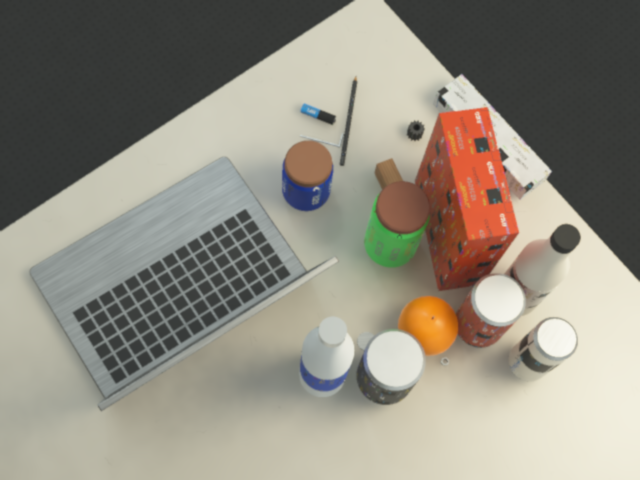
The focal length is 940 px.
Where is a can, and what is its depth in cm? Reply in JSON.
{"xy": [390, 366], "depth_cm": 111.0}
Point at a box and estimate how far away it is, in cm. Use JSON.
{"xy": [510, 146], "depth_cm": 129.4}
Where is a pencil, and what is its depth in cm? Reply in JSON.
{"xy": [348, 122], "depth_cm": 132.9}
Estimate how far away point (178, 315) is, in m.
1.219
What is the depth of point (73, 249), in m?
1.242
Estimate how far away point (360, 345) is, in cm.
122.7
